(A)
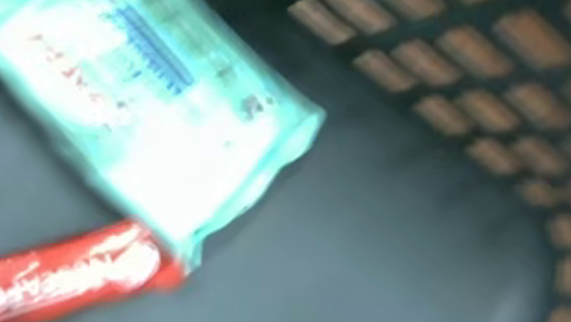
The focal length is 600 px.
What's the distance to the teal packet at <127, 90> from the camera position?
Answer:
201mm
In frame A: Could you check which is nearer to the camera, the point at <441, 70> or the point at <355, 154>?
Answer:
the point at <441, 70>
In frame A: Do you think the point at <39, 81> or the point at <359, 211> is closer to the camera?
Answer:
the point at <39, 81>
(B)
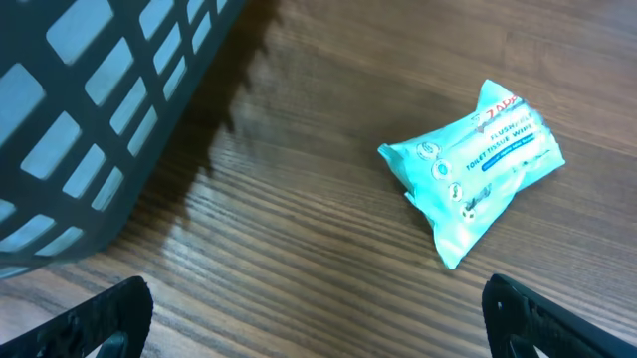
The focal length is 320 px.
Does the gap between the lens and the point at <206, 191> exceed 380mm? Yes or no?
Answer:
no
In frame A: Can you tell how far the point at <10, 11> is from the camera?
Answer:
195mm
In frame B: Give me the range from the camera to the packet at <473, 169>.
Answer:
199mm
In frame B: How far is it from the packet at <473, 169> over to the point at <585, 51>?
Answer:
219mm
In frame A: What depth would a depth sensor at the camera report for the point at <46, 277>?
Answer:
212mm
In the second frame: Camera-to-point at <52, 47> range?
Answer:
93mm
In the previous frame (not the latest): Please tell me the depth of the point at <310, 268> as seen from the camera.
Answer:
275mm
